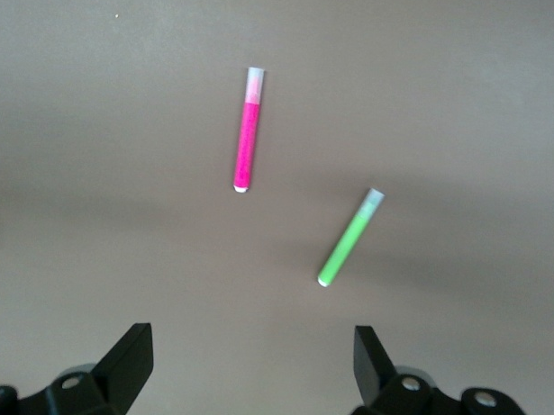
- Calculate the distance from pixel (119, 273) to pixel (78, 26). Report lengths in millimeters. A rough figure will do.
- 283 millimetres
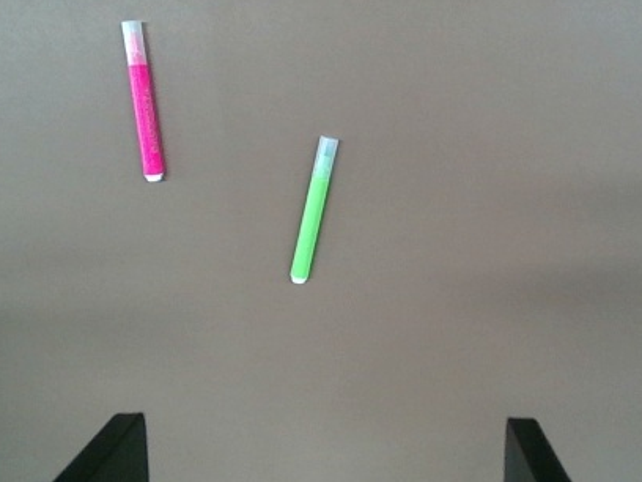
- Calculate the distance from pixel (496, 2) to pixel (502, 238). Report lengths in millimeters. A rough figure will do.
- 202 millimetres
